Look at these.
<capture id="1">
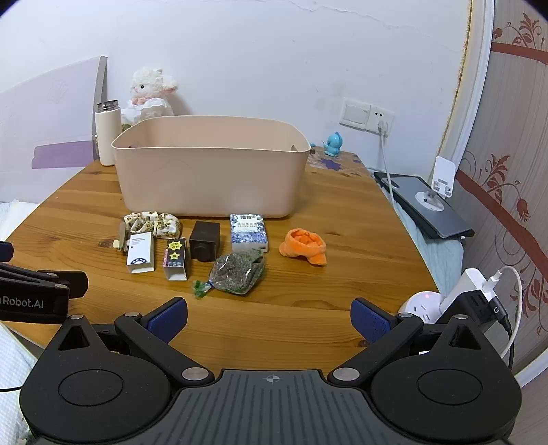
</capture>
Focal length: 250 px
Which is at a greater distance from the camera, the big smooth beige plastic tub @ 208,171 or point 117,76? point 117,76
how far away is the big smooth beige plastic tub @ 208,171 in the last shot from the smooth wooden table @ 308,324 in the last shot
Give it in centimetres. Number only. 22.6
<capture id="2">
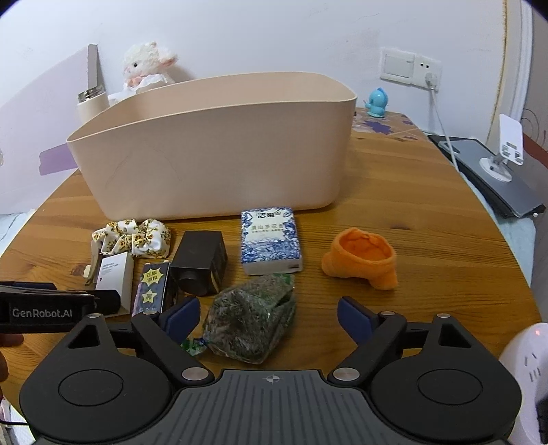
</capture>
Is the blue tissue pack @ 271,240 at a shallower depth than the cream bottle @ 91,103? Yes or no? Yes.
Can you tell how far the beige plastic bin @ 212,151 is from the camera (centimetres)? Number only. 19.4
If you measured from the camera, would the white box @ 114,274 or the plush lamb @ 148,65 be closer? white box
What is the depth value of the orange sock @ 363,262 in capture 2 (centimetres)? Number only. 17.6
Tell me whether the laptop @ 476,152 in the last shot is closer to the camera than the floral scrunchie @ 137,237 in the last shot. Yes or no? No.
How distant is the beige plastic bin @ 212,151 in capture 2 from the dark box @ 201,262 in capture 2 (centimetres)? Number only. 8.9
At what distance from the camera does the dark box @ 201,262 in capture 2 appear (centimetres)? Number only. 17.8
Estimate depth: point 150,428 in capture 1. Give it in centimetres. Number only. 3.6
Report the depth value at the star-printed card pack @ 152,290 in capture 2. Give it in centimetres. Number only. 17.2
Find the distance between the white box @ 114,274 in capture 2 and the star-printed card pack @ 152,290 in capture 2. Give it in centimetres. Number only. 5.5
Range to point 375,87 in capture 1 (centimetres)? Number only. 64.3
